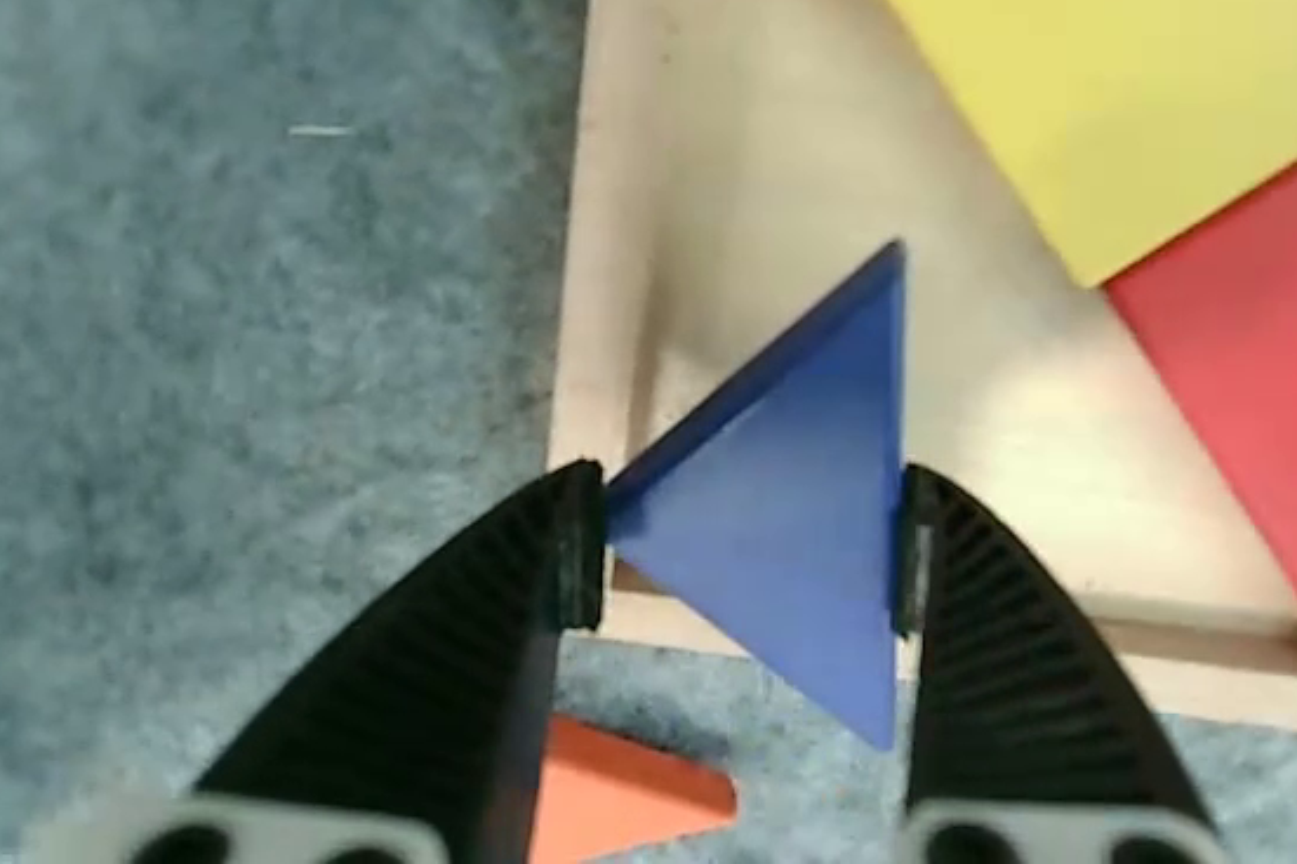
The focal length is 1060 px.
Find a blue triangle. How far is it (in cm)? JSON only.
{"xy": [761, 509], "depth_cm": 11.4}
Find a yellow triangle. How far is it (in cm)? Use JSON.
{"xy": [1156, 5], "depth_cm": 11.1}
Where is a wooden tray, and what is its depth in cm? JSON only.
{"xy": [770, 133], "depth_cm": 12.6}
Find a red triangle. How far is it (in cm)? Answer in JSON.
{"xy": [1288, 321], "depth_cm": 12.5}
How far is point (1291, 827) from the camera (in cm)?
17.2
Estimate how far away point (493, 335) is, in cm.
13.9
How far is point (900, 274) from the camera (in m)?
0.105
